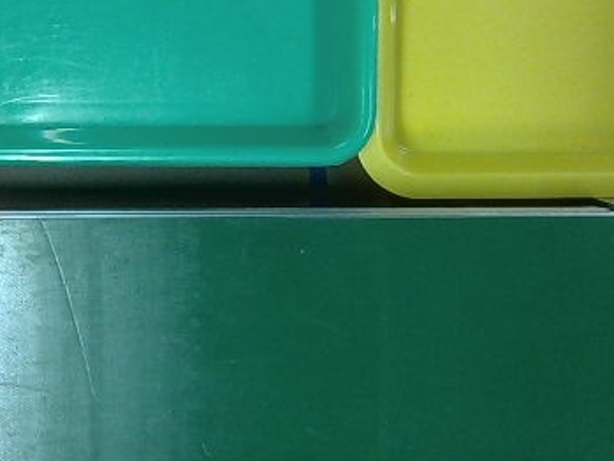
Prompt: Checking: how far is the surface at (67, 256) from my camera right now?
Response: approx. 42.1 centimeters

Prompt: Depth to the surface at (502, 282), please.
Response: approx. 42.6 centimeters

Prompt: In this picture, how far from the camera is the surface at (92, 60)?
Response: approx. 46.4 centimeters

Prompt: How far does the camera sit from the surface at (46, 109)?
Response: approx. 46.9 centimeters

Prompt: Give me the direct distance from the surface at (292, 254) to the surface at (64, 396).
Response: approx. 14.5 centimeters

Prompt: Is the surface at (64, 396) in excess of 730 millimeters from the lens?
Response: no

